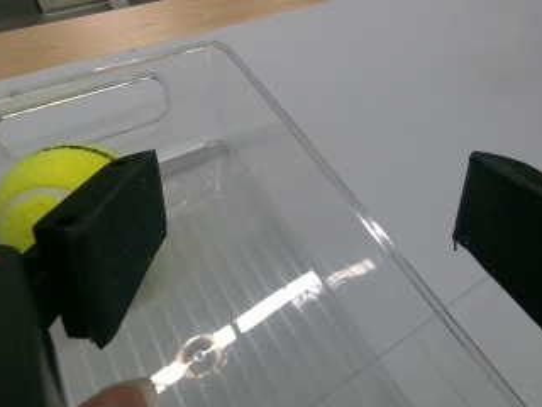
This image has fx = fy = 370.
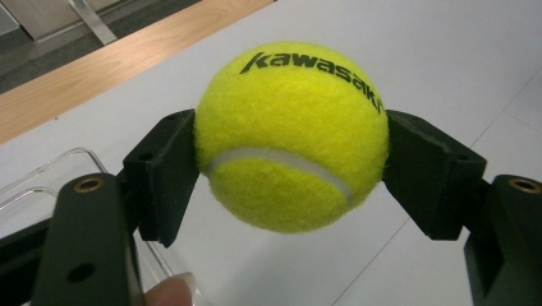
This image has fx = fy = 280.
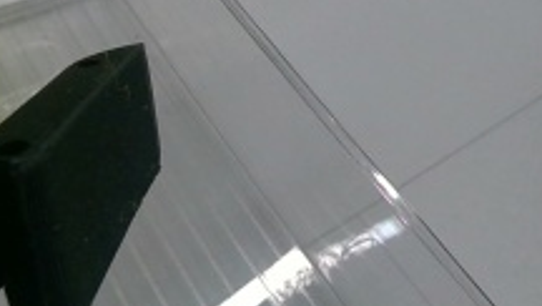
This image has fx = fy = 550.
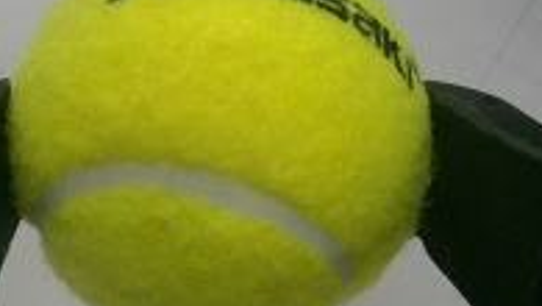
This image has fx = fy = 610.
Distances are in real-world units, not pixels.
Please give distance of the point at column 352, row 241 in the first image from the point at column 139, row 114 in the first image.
approx. 0.178m

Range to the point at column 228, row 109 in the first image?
approx. 0.246m

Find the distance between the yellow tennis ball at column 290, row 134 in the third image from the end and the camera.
approx. 0.081m

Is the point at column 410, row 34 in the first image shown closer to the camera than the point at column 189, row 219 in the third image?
no

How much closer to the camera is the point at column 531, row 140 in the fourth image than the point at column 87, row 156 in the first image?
0.071m

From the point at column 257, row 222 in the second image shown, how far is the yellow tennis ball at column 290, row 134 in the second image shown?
approx. 0.037m

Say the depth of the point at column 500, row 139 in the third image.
approx. 0.235m

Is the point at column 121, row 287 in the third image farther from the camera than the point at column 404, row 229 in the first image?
no

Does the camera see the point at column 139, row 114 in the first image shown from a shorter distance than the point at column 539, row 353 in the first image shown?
no

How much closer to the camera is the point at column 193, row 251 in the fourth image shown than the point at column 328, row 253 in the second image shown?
0.126m

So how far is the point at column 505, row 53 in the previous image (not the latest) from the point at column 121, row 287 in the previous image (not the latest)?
approx. 0.209m

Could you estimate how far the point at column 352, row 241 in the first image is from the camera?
approx. 0.166m

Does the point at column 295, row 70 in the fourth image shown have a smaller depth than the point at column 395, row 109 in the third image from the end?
yes

